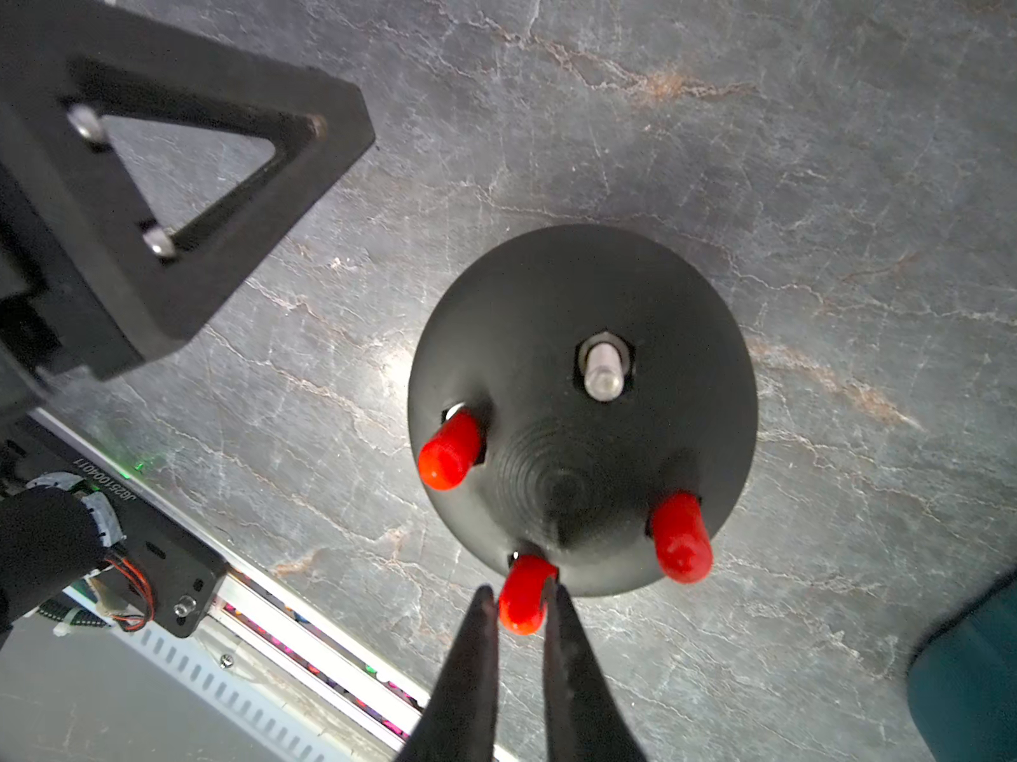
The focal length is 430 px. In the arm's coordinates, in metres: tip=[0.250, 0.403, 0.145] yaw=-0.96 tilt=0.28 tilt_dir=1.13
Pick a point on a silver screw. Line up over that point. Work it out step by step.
Silver screw: pixel (82, 117)
Going straight down, the gripper lands at: (519, 609)
Gap right in the picture ≈ -0.084 m
Gap up in the picture ≈ 0.097 m
Picture right, in the arm's axes = (cos(yaw), sin(yaw)) = (cos(-0.96), sin(-0.96)) = (0.574, -0.819)
Picture up, in the arm's axes = (-sin(yaw), cos(yaw)) = (0.819, 0.574)
Move = gap right · picture right + gap up · picture up = -0.084 · (0.574, -0.819) + 0.097 · (0.819, 0.574) = (0.031, 0.124) m
Goal = tip + move = (0.250, 0.403) + (0.031, 0.124) = (0.281, 0.527) m
Distance to move = √(0.031² + 0.124²) = 0.128 m
Lined up before the move (within 0.02 m)? 0.128 ≥ 0.02, so no
